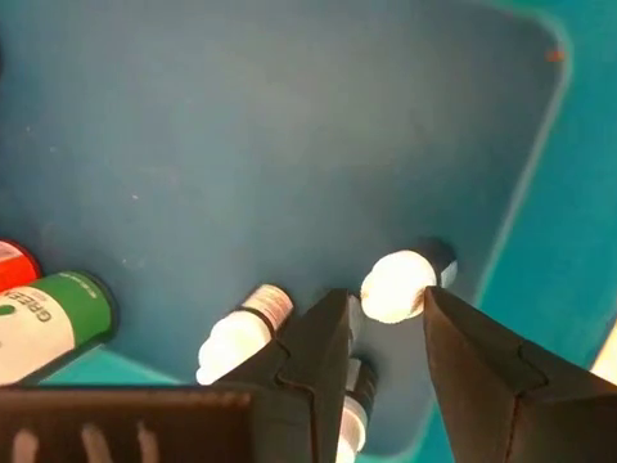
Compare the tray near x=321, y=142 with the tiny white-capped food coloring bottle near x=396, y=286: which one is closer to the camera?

the tiny white-capped food coloring bottle

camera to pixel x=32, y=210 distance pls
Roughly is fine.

18 centimeters

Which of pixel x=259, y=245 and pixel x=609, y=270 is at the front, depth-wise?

pixel x=609, y=270

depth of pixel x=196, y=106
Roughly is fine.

15 centimeters

